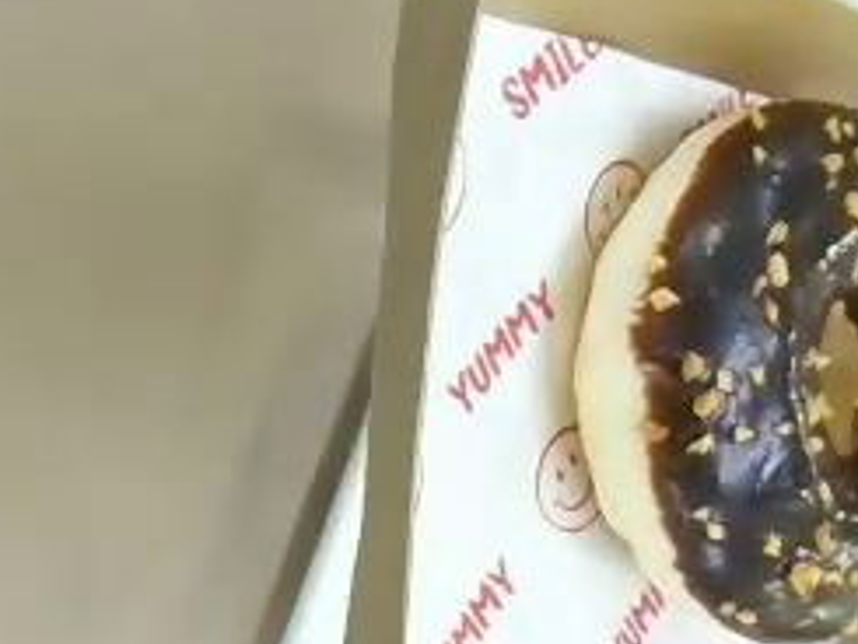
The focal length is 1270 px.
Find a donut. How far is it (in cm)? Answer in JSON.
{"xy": [786, 323], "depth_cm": 17.7}
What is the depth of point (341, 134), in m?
0.47
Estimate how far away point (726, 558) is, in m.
0.18
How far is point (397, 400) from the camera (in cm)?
15.7
